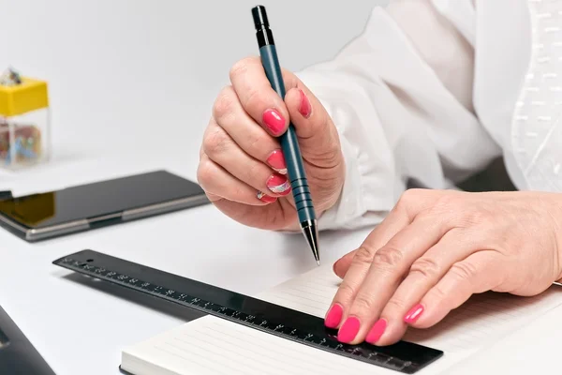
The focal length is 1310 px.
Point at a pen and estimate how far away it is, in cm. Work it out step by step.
Location: (288, 135)
Endpoints: (258, 6), (319, 264)
Span in the image = √((319 − 258)² + (264 − 6)²) = 265 px
Real span ≈ 13.8 cm
Distance from the camera = focal length × real span ÷ span in the image = 1310 × 13.8 ÷ 265 = 68.2 cm
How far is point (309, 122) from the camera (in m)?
0.69
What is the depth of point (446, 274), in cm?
63.8
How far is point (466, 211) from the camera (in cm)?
66.7
